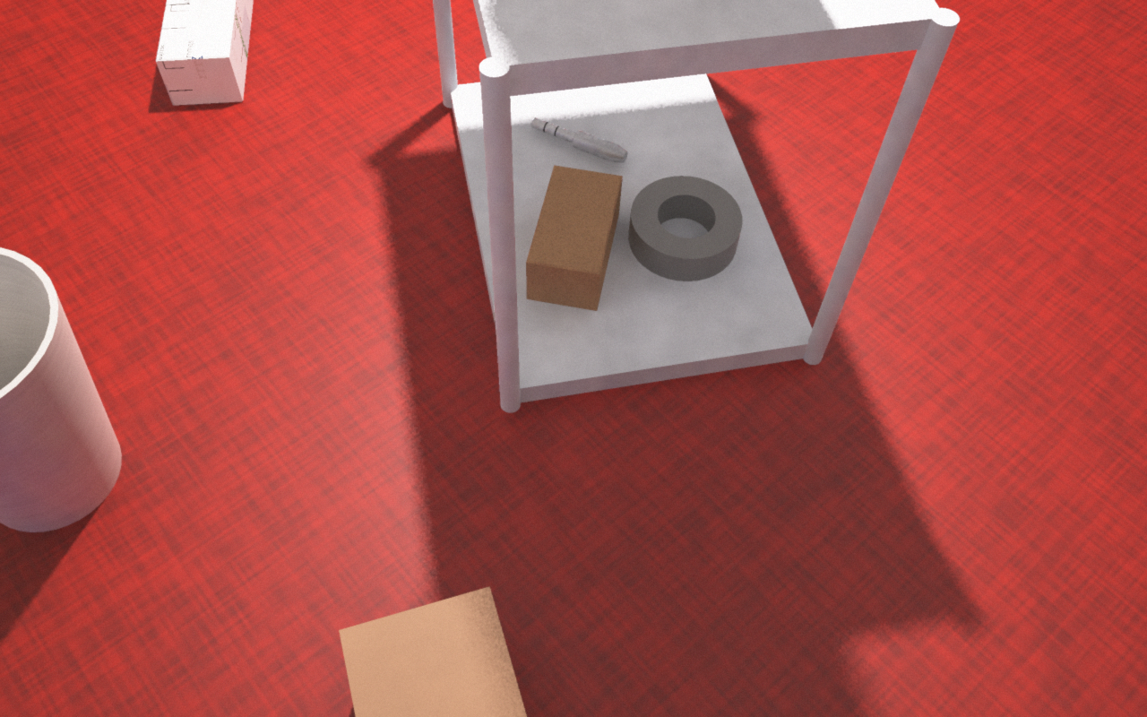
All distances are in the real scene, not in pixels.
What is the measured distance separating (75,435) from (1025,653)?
1.408 feet

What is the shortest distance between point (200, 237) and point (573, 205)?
0.218 m

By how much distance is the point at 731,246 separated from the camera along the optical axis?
21.25 inches

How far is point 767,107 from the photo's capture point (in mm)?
650

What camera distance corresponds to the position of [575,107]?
625 millimetres

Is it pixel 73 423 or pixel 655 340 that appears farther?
pixel 655 340

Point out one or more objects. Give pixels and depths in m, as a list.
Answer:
- plug (583, 141): 0.595 m

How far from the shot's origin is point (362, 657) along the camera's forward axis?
0.379 metres

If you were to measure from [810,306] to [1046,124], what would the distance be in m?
0.231

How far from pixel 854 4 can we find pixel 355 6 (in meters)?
0.435

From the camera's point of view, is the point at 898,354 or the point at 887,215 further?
the point at 887,215

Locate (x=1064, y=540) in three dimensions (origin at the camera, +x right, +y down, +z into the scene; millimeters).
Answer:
(235, 87, 480)

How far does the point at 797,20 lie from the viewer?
0.358m

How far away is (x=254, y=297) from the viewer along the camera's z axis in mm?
551

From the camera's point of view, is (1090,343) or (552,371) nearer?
(552,371)

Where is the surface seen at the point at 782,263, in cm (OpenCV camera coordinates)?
(11.6, -5.3, 55.7)

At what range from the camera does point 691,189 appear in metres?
0.561

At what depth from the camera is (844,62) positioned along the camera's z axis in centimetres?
67.8
